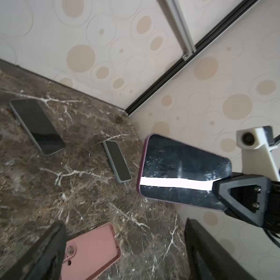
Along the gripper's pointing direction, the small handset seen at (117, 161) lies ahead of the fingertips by 39 cm.
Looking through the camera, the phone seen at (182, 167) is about 20 cm away.
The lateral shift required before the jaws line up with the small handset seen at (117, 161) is 2 cm left.
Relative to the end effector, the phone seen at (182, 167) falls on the right.
